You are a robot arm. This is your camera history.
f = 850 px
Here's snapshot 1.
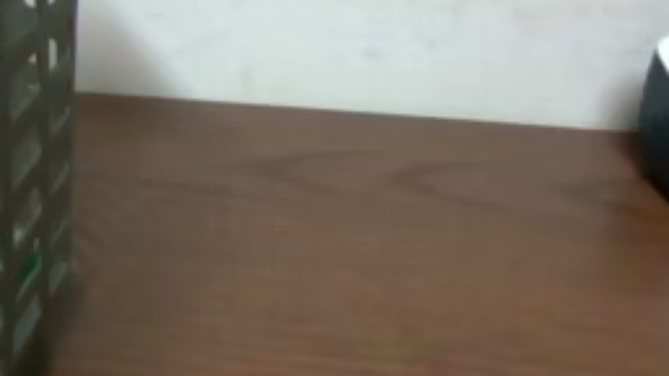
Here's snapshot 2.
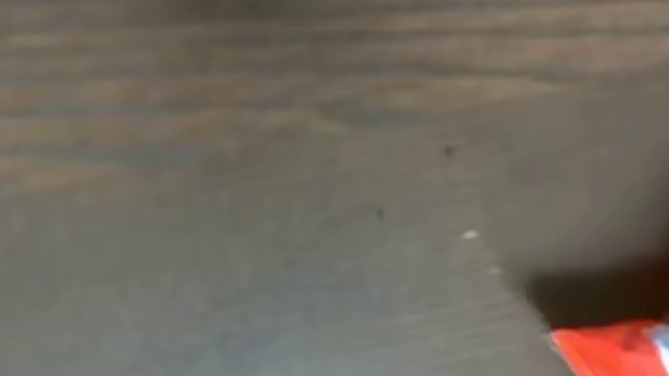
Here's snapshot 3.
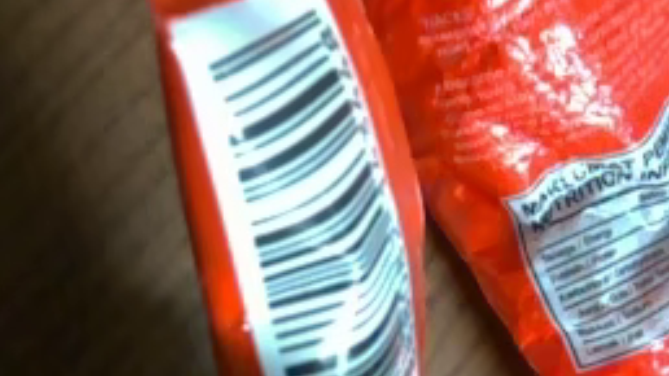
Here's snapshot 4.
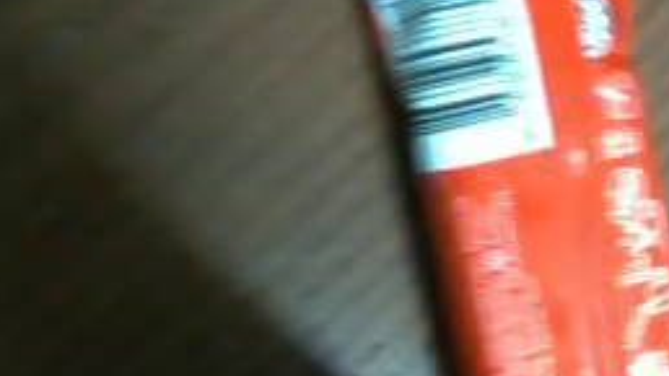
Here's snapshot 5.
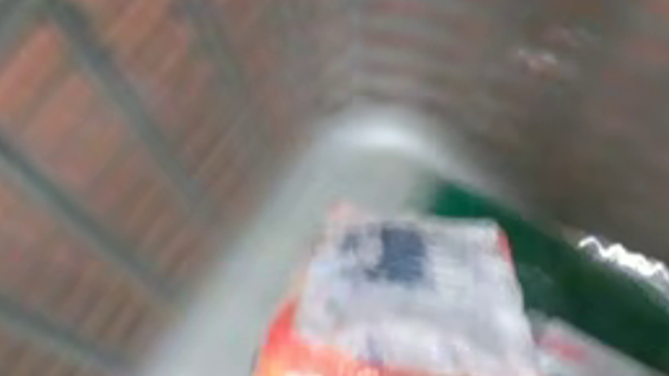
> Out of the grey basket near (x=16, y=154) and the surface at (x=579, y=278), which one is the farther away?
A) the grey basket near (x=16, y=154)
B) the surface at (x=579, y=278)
B
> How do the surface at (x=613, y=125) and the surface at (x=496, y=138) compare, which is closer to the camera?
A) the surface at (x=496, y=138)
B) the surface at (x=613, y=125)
B
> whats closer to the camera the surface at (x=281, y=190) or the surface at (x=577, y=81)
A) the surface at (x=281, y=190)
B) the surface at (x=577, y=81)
B
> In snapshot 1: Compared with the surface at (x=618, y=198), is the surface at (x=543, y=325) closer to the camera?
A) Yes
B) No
A
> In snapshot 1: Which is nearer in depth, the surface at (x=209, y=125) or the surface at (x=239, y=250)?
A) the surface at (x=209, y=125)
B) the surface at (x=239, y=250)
B
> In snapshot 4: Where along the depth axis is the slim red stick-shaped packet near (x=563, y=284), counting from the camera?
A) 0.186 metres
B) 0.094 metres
B
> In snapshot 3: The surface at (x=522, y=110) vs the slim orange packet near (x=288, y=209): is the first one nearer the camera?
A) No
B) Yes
A
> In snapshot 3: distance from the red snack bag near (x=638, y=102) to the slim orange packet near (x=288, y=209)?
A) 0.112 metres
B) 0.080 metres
B
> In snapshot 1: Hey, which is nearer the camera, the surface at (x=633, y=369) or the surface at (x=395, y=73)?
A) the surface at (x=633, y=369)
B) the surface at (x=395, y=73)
A
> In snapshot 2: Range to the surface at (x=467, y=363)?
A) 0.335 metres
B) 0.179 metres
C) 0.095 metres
A
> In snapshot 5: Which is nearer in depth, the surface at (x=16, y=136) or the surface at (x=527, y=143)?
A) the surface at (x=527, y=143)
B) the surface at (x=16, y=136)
B
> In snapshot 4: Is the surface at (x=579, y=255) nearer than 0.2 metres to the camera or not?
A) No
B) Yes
B
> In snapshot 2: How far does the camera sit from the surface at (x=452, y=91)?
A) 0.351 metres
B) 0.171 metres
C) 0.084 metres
A
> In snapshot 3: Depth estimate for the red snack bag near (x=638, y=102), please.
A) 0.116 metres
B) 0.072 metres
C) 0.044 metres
A
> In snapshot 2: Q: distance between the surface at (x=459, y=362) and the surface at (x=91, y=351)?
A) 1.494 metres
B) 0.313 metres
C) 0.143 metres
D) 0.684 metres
C
